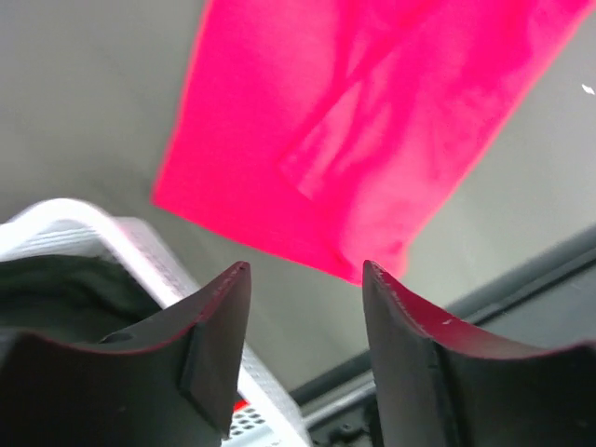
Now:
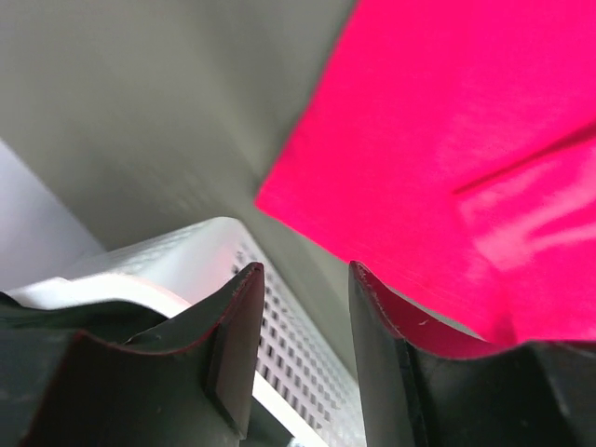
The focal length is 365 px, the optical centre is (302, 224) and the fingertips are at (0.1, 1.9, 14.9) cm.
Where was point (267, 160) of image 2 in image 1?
[154, 165]
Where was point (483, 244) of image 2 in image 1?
[304, 189]
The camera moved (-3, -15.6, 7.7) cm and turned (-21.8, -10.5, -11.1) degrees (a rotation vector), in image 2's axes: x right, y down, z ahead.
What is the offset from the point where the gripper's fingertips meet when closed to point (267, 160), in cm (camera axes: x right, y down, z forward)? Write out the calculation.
In image 1: (154, 165)
Lens distortion: small
Without the rotation = (154, 165) rotated by (21.8, 10.5, 11.1) degrees = (240, -12)
Disparity in y = -12 - 160 = -172 px
Pixels from centre = -12 - 224 = -236 px
Depth = (focal length · move down - pixels from centre · move ahead) / disparity = (365 · (-15.6) - (-236) · 7.7) / (-172) = (-5694 - (-1817.2)) / (-172) = -3876.8 / (-172) = 22.5 cm
Right of the camera = (x - centre x) · depth / focal length = (267 - 302) · 22.5 / 365 = -2.2 cm
Down from the camera = (y - centre y) · depth / focal length = (160 - 224) · 22.5 / 365 = -3.9 cm
Offset = (right, down, depth) - fingertips = (-2.2, -3.9, 22.5) - (0.1, 1.9, 14.9) = (-2.3, -5.8, 7.6) cm
Between the fingers? no
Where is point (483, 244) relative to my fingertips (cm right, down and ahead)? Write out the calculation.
In image 1: (304, 189)
Lens distortion: small
Without the rotation = (304, 189) rotated by (21.8, 10.5, 11.1) degrees = (399, 42)
Disparity in y = 42 - 244 = -202 px
Pixels from centre = 42 - 224 = -182 px
Depth = (focal length · move down - pixels from centre · move ahead) / disparity = (365 · (-15.6) - (-182) · 7.7) / (-202) = (-5694 - (-1401.4)) / (-202) = -4292.6 / (-202) = 21.3 cm
Right of the camera = (x - centre x) · depth / focal length = (483 - 302) · 21.3 / 365 = 10.6 cm
Down from the camera = (y - centre y) · depth / focal length = (244 - 224) · 21.3 / 365 = 1.2 cm
Offset = (right, down, depth) - fingertips = (10.6, 1.2, 21.3) - (0.1, 1.9, 14.9) = (10.5, -0.7, 6.4) cm
Between the fingers? no
